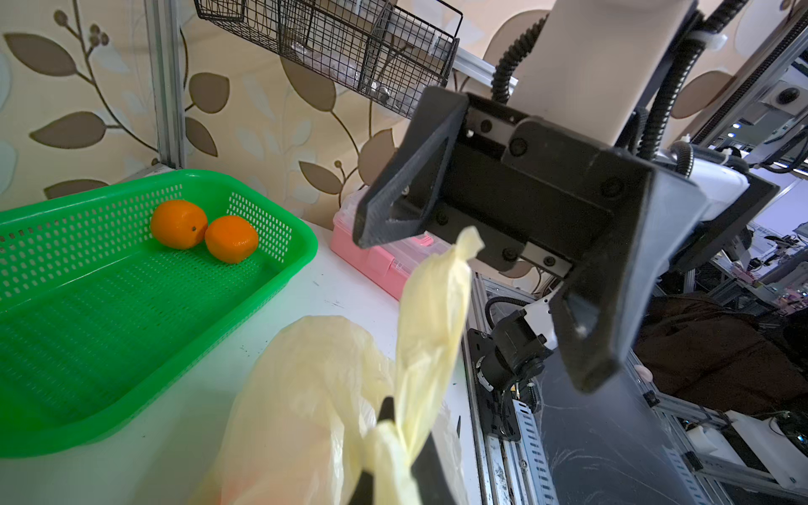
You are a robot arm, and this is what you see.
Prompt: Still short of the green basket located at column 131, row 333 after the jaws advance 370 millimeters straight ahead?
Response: no

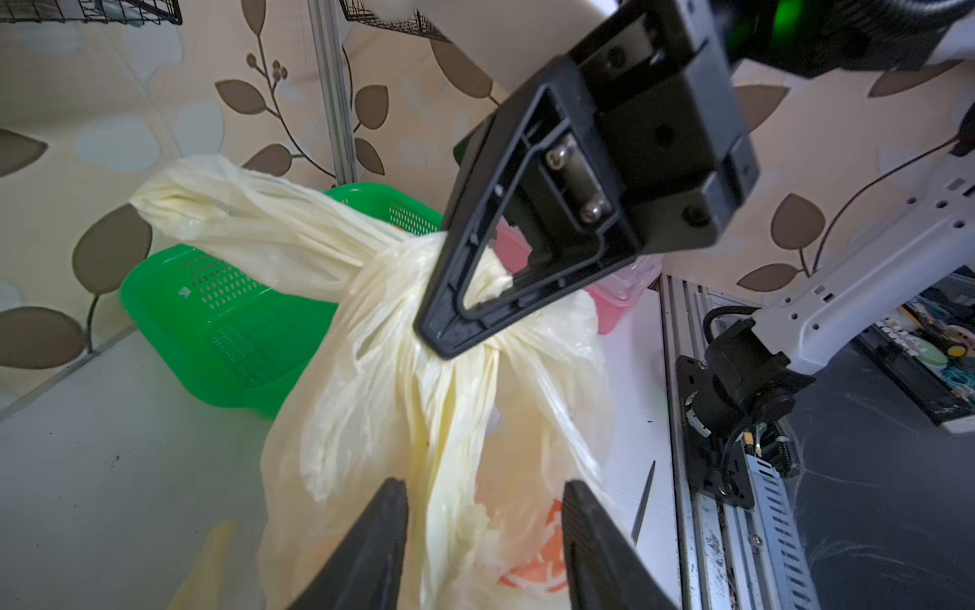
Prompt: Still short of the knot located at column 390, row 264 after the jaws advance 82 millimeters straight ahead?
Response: no

